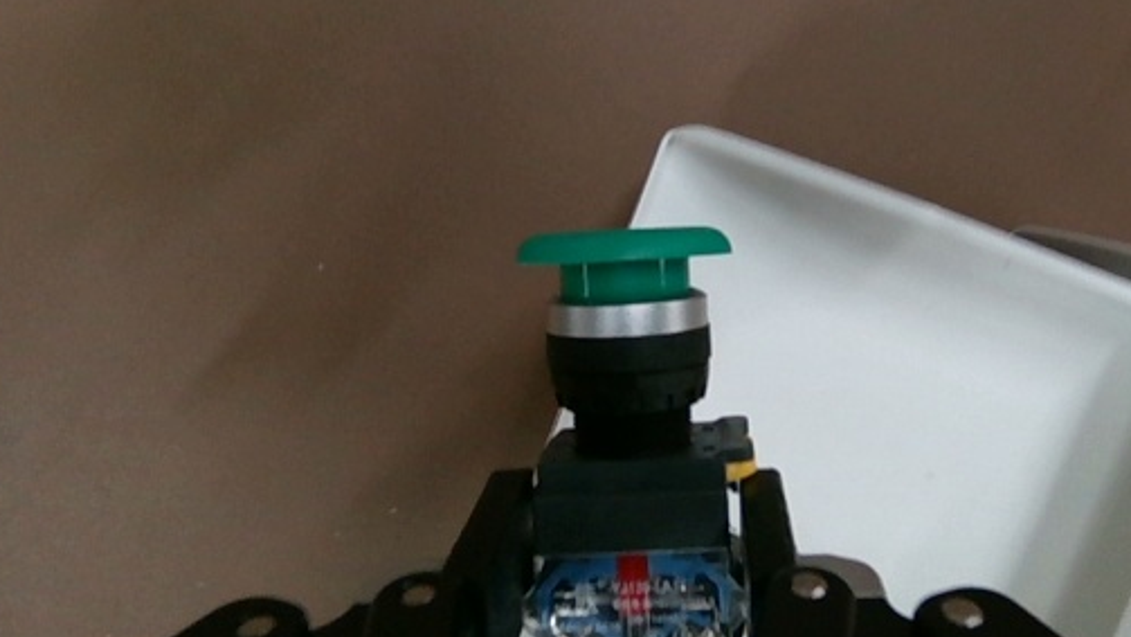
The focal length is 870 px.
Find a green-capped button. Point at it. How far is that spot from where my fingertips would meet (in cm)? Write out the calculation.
Where the fingertips would meet: pixel (633, 514), depth ≈ 16.4 cm
Green-capped button: pixel (632, 262), depth ≈ 14.8 cm
Forward = object depth − fingertip depth = 14.8 − 16.4 = -1.6 cm
Right of the fingertips ≈ 0.1 cm
Down from the fingertips ≈ -4.9 cm
Straight-line distance = √(forward² + right² + down²) = √((-1.6)² + 0.1² + (-4.9)²) = 5.2 cm
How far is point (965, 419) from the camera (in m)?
0.312
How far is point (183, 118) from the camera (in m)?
0.346
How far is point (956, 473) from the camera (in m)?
0.314
